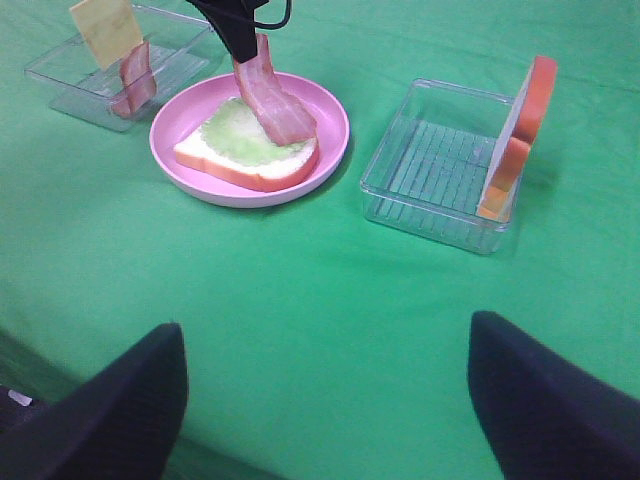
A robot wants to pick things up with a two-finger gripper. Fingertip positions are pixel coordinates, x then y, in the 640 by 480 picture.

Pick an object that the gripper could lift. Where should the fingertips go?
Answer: [[506, 93], [558, 106]]

